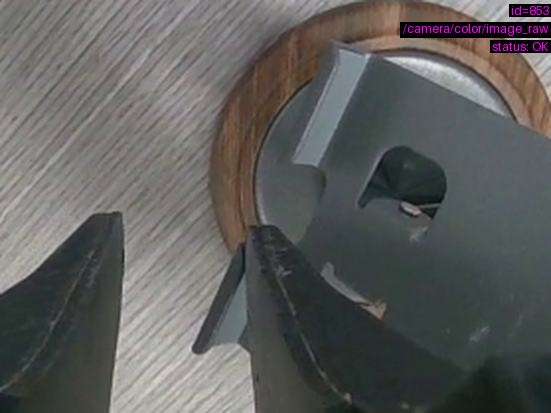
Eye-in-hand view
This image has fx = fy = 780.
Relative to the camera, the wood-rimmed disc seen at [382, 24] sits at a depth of 7.7 inches.
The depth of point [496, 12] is 8.0 inches.
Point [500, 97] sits 7.9 inches from the camera.
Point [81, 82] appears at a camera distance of 7.8 inches.
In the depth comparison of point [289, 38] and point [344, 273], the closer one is point [344, 273].
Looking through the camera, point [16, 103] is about 7.8 inches away.
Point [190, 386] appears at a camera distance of 9.3 inches.
